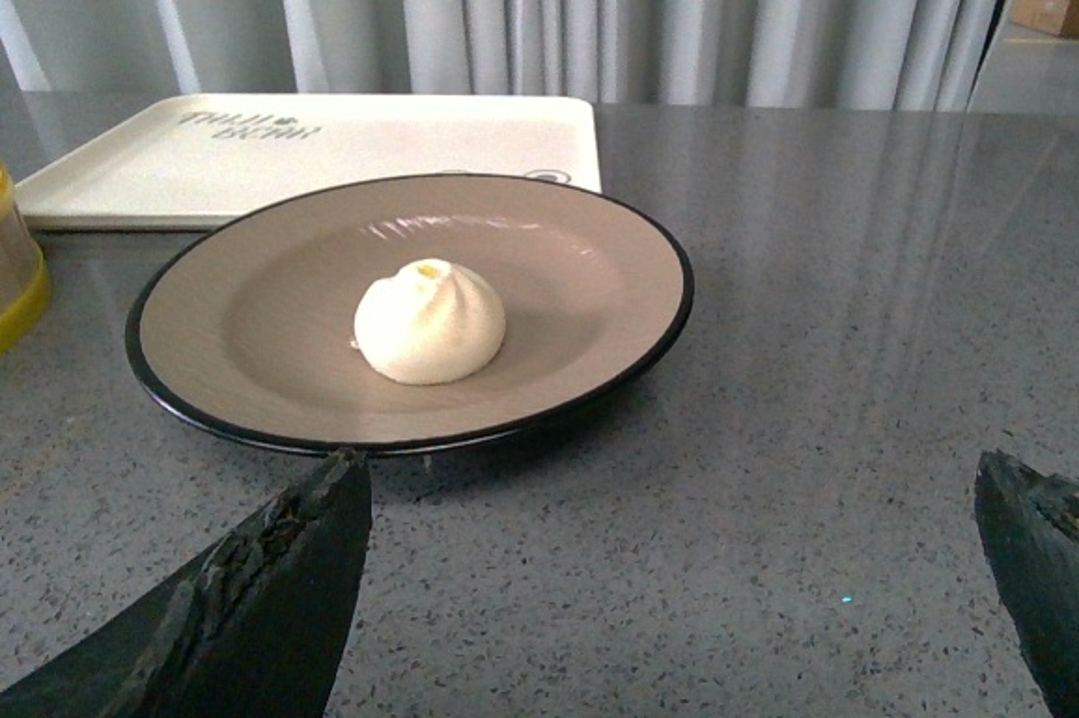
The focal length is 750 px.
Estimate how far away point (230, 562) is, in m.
0.074
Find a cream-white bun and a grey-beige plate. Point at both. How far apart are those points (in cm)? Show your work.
Cream-white bun: pixel (432, 321), depth: about 27.3 cm
Grey-beige plate: pixel (579, 269), depth: about 35.1 cm
Difference in the image plane: about 5.7 cm
Depth difference = 35.1 - 27.3 = 7.8 cm
Total distance = sqrt(difference in the image plane^2 + depth difference^2) = sqrt(5.7^2 + 7.8^2) = 9.7 cm
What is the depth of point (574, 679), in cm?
20.7
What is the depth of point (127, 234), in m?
0.453
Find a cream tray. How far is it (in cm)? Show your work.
Position in the image: (374, 148)
Opposite edges: (26, 178), (595, 123)
Span in the image = sqrt((595 - 26)^2 + (178 - 123)^2) = 572 px
Physical span: about 41.0 cm
Distance = focal length * physical span / span in the image = 750 * 41.0 / 572 = 53.8 cm
